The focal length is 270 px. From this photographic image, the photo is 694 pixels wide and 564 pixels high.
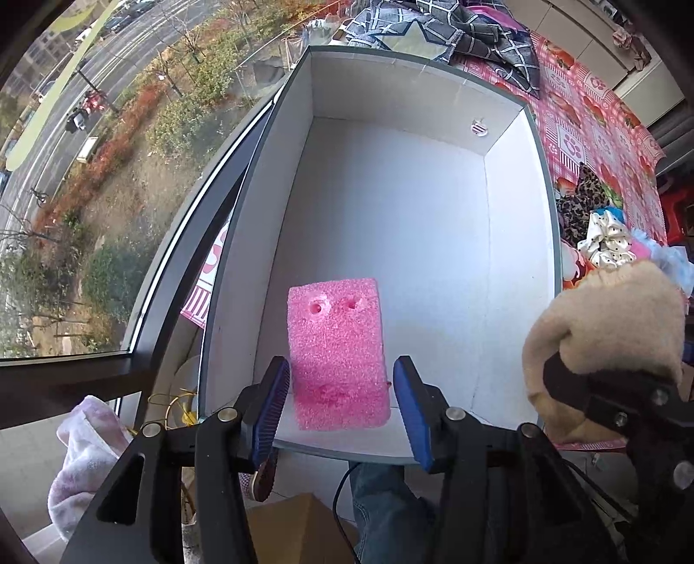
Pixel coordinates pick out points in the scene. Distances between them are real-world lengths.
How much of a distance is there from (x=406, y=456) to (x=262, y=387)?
0.279 ft

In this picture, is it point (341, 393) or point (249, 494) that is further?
point (249, 494)

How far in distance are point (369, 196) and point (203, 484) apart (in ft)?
0.78

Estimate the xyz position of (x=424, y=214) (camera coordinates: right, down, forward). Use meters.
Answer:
(0.079, -0.076, 0.231)

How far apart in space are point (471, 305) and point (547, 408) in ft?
0.53

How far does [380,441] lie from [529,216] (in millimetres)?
196

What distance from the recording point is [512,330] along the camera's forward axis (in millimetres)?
175

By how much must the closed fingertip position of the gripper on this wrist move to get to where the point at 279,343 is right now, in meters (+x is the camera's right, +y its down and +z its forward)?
(-0.051, 0.004, 0.085)

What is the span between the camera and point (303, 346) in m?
0.10

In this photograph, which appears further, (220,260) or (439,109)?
(439,109)

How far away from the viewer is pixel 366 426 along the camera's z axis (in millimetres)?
107

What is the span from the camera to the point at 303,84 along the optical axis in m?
0.17

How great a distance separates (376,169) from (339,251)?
0.09 metres

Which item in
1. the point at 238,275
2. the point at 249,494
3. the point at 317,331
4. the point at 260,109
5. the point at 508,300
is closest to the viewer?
the point at 317,331

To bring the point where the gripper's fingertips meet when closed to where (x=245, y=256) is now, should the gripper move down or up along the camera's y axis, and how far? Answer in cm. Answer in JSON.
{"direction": "up", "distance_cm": 5.9}

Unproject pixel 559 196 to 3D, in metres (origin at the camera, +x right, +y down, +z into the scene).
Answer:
(0.288, -0.131, 0.242)

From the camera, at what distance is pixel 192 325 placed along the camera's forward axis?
2.293 feet

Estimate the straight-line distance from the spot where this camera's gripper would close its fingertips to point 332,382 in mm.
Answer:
26

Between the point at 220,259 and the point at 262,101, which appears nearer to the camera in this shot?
the point at 220,259

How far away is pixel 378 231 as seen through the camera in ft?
0.75

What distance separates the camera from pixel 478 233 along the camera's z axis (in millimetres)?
231

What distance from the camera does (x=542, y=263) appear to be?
0.15 metres

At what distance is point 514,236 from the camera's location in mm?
187

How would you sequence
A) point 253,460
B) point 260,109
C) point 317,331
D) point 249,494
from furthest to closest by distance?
point 260,109, point 249,494, point 317,331, point 253,460

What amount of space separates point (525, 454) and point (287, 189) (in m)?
0.24

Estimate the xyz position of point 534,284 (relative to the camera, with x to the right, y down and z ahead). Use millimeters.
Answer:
(140, -9, 155)

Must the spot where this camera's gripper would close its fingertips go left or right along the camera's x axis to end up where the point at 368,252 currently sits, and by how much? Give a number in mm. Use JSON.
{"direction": "right", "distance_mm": 25}
